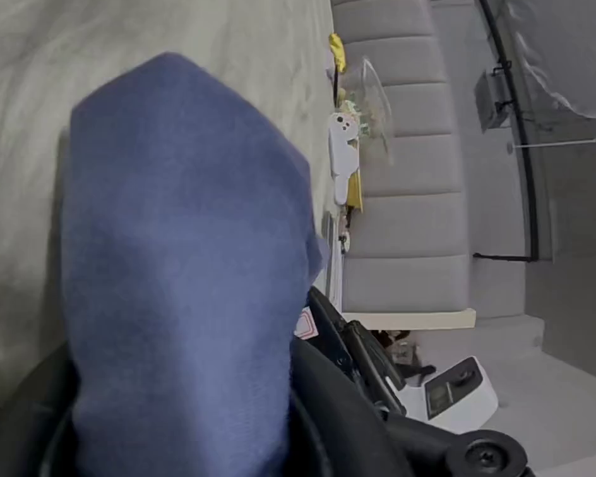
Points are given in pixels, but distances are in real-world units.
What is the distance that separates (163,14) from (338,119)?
0.66 m

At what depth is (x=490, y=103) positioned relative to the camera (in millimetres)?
6127

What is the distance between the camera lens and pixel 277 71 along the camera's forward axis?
0.907 ft

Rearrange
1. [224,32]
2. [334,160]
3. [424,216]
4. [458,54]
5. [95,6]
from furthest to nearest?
[458,54], [424,216], [334,160], [224,32], [95,6]

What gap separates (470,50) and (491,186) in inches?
106.30

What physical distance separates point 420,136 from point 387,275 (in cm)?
38.8

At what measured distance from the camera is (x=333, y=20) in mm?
1028

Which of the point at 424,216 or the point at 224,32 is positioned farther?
the point at 424,216

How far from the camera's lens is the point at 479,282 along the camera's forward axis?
6744mm

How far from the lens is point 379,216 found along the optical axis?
987mm

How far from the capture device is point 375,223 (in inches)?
38.92

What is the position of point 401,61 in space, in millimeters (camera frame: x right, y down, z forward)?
(340, -501, 985)

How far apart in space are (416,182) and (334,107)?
0.32 meters

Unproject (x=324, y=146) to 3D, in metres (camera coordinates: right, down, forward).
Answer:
(0.051, -0.158, 0.629)

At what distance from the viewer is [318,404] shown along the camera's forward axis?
7.6cm

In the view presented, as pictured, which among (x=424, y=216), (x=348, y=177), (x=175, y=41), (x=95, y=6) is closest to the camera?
(x=95, y=6)

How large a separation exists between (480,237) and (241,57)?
7223 millimetres

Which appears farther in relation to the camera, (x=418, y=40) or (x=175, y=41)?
(x=418, y=40)

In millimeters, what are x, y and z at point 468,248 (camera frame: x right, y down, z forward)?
(486, 47, 978)

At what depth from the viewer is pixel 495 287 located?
259.34 inches

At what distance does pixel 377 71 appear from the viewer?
3.273ft

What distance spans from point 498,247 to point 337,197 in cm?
675.9
